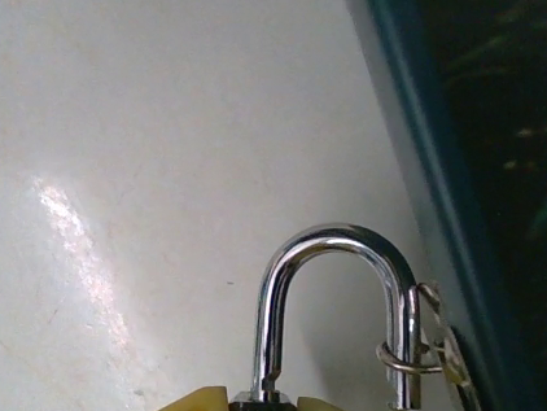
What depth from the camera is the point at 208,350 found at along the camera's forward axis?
4.95 inches

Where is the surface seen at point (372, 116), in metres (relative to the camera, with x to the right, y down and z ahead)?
(0.022, -0.020, 0.115)

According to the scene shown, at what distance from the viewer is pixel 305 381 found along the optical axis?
12.1 centimetres

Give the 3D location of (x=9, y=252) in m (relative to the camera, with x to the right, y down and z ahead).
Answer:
(-0.072, 0.013, 0.136)

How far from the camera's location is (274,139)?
0.120 meters

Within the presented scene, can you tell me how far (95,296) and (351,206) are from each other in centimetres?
7.0

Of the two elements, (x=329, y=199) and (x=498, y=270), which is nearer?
(x=498, y=270)

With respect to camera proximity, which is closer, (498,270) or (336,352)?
(498,270)

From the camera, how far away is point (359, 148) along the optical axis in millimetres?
116

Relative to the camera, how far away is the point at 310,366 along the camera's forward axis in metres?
0.121

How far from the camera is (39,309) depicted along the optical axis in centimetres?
13.5

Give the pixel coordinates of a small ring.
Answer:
(399,355)

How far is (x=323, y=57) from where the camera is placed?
0.382ft

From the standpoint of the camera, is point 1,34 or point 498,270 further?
point 1,34

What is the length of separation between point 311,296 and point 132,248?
4.7cm

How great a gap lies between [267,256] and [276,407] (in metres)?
0.045

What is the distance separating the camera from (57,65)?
130mm

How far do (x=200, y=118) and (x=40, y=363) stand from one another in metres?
0.081
